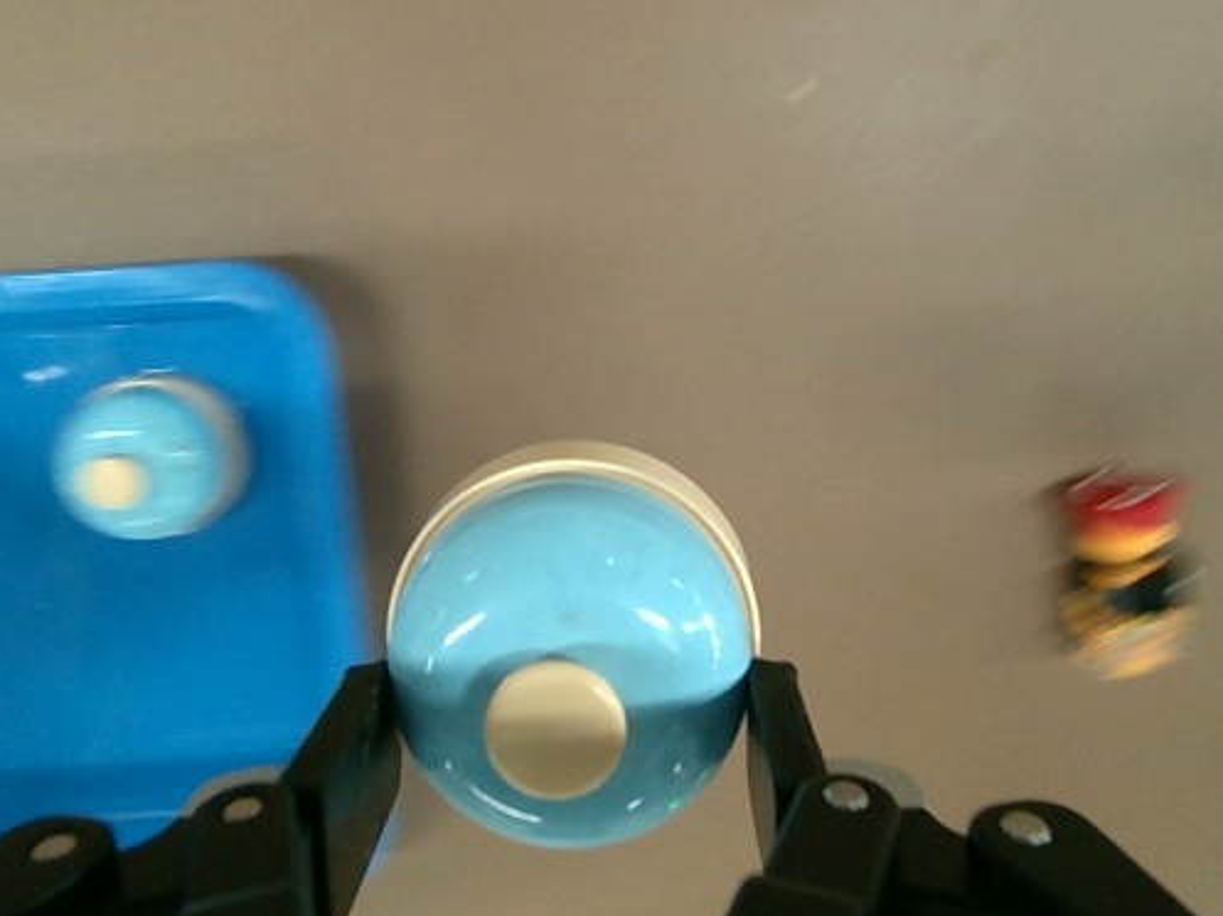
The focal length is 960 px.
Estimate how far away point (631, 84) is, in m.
0.365
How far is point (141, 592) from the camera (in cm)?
39.5
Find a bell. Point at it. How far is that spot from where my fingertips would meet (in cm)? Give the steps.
Where the fingertips would meet: at (567, 705), depth ≈ 16.4 cm
Bell: at (569, 646), depth ≈ 14.0 cm
Ahead = object depth − fingertip depth = 14.0 − 16.4 = -2.4 cm
Right of the fingertips ≈ 0.2 cm
Down from the fingertips ≈ -1.7 cm
Total distance = √(ahead² + right² + down²) = √((-2.4)² + 0.2² + (-1.7)²) = 2.9 cm
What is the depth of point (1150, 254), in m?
0.383
